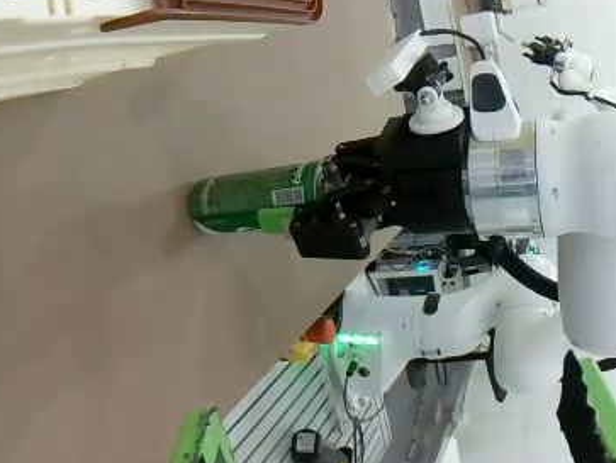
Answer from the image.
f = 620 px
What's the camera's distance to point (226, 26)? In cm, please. Somewhere near 28.6 cm.
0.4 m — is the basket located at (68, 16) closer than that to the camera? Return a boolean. true
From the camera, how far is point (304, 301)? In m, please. Depth: 0.735 m.
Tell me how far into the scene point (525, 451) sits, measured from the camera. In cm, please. Point (525, 451) sits about 369.0 cm away.
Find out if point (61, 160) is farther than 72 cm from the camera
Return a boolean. false
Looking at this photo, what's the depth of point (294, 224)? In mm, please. I'd say 468 mm.
